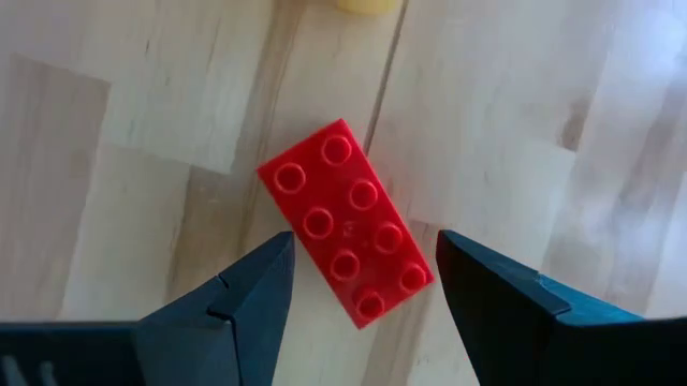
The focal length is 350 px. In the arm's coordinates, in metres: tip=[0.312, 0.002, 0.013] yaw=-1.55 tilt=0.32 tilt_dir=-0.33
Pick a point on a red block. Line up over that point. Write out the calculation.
Red block: pixel (349, 223)
Going straight down, the gripper lands at: (374, 249)
Error right in the image ≈ -0.008 m
Error up in the image ≈ 0.009 m
Image right, in the arm's axes = (cos(yaw), sin(yaw)) = (cos(-1.55), sin(-1.55)) = (0.021, -1.000)
Image up, in the arm's axes = (-sin(yaw), cos(yaw)) = (1.000, 0.021)
Move = error right × image right + error up × image up = -0.008 × (0.021, -1.000) + 0.009 × (1.000, 0.021) = (0.009, 0.008) m
Goal = tip + move = (0.312, 0.002) + (0.009, 0.008) = (0.321, 0.010) m
Distance to move = √(0.009² + 0.008²) = 0.012 m
Lined up to begin with (within 0.02 m)? 0.012 < 0.02, so yes
